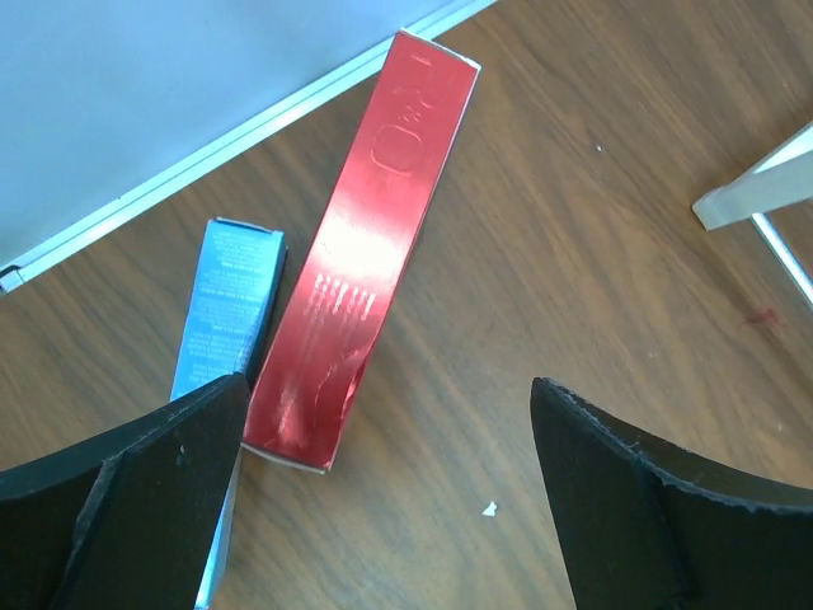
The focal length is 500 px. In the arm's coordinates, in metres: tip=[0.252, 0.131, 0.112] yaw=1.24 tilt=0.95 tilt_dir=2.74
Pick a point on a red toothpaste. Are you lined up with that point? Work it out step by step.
Red toothpaste: pixel (332, 323)
Spot straight below the gripper: (373, 379)
Offset right in the picture ≈ -0.019 m
Offset up in the picture ≈ 0.024 m
Picture right, in the arm's axes = (cos(yaw), sin(yaw)) = (cos(1.24), sin(1.24)) = (0.325, 0.946)
Picture up, in the arm's axes = (-sin(yaw), cos(yaw)) = (-0.946, 0.325)
Move = offset right × picture right + offset up × picture up = -0.019 × (0.325, 0.946) + 0.024 × (-0.946, 0.325) = (-0.029, -0.010) m
New position = tip + move = (0.252, 0.131) + (-0.029, -0.010) = (0.223, 0.121) m
Length of the move = √((-0.029)² + (-0.010)²) = 0.031 m
Lined up (within 0.02 m)? 0.031 ≥ 0.02, so no
